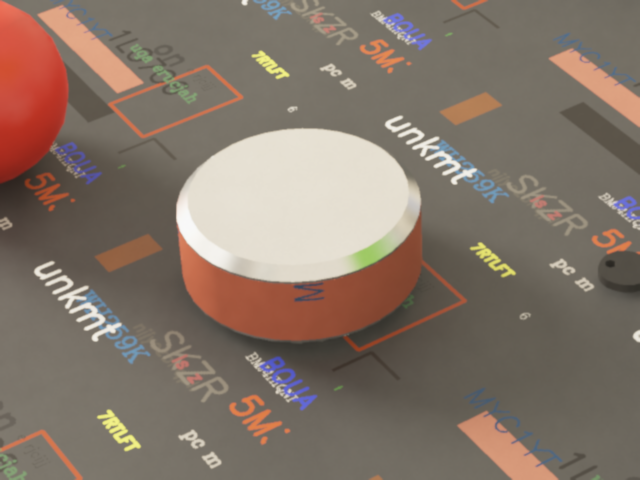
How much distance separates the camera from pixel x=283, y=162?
~796 millimeters
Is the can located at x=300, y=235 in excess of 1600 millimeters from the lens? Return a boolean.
false
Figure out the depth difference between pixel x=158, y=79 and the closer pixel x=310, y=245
~142 millimeters
